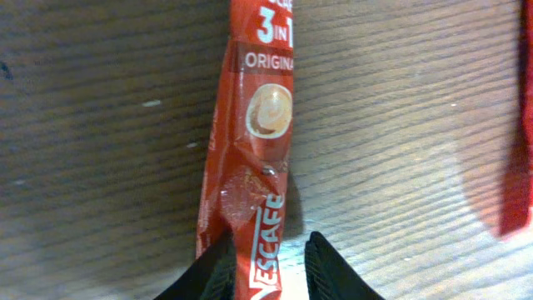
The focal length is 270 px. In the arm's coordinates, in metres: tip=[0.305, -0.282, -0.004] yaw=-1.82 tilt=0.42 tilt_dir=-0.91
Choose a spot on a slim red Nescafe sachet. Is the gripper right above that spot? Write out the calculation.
Slim red Nescafe sachet: at (245, 176)
Spot straight below the gripper: (266, 246)
Error right in the picture ≈ -0.009 m
Error up in the picture ≈ 0.028 m
Picture right, in the arm's axes = (cos(yaw), sin(yaw)) = (cos(-1.82), sin(-1.82)) = (-0.247, -0.969)
Picture up, in the arm's axes = (-sin(yaw), cos(yaw)) = (0.969, -0.247)
Move = error right * picture right + error up * picture up = -0.009 * (-0.247, -0.969) + 0.028 * (0.969, -0.247) = (0.029, 0.002) m
Target = tip + move = (0.305, -0.282) + (0.029, 0.002) = (0.334, -0.280) m
Length of the move = sqrt(0.029^2 + 0.002^2) = 0.029 m
Lined up (within 0.02 m)? 0.029 >= 0.02, so no
